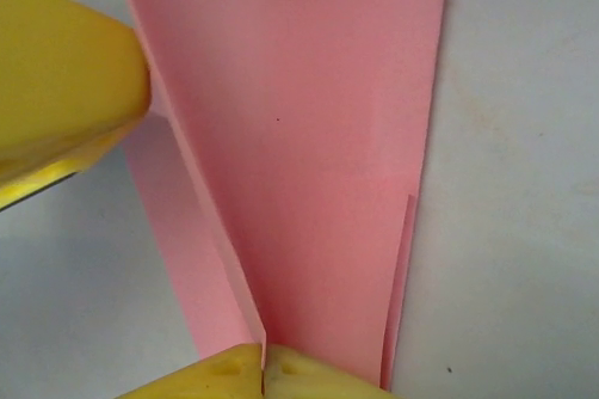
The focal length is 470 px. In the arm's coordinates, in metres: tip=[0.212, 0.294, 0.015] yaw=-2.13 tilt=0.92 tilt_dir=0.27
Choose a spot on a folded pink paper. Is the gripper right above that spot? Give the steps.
Folded pink paper: at (319, 93)
Going straight down, the gripper lands at: (285, 362)
Gap right in the picture ≈ 0.010 m
Gap up in the picture ≈ 0.056 m
Picture right, in the arm's axes = (cos(yaw), sin(yaw)) = (cos(-2.13), sin(-2.13)) = (-0.531, -0.848)
Picture up, in the arm's axes = (-sin(yaw), cos(yaw)) = (0.848, -0.531)
Move = gap right * picture right + gap up * picture up = 0.010 * (-0.531, -0.848) + 0.056 * (0.848, -0.531) = (0.042, -0.038) m
New position = tip + move = (0.212, 0.294) + (0.042, -0.038) = (0.254, 0.256) m
Distance to move = sqrt(0.042^2 + (-0.038)^2) = 0.057 m
Lined up (within 0.02 m)? 0.057 >= 0.02, so no
